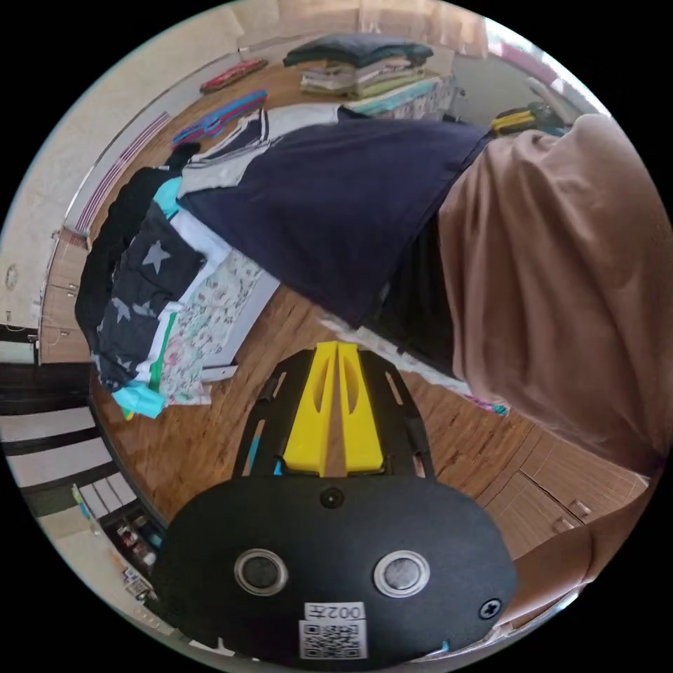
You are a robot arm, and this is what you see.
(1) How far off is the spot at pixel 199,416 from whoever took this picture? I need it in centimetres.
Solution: Depth: 103.3 cm.
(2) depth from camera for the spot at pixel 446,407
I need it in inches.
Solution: It's 35.2 in away.
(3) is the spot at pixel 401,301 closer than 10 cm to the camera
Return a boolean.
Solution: false
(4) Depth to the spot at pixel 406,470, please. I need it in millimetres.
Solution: 56 mm, roughly.
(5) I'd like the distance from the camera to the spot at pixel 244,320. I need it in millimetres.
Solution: I'd estimate 826 mm.
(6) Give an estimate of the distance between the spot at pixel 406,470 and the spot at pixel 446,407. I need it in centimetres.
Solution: Close to 102.9 cm.
